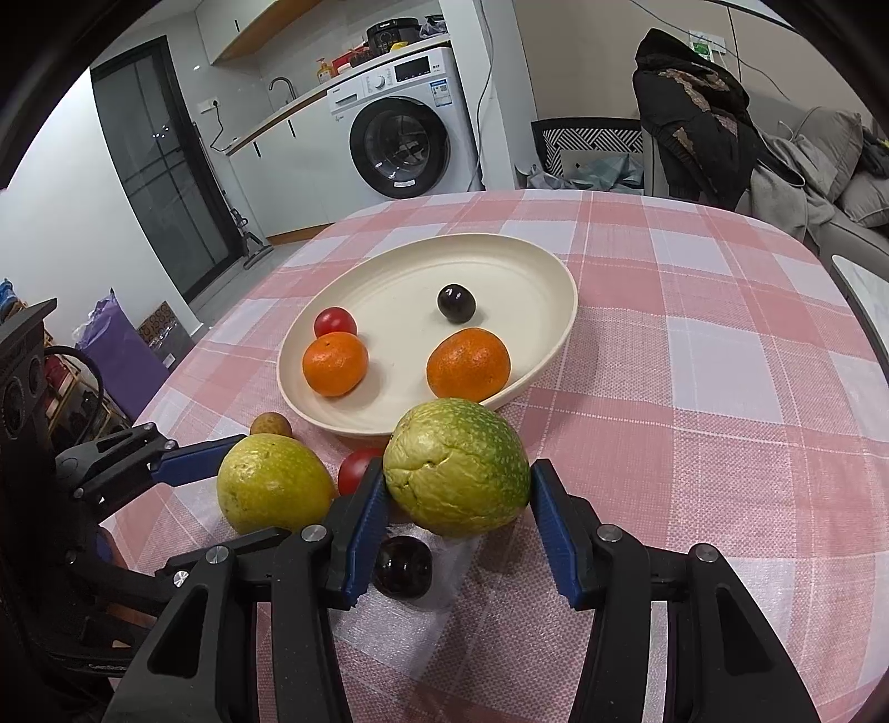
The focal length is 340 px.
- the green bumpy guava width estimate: 4.6 centimetres
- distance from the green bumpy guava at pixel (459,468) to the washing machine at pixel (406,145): 172.5 centimetres
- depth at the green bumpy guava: 9.6 centimetres
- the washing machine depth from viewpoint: 133.2 centimetres
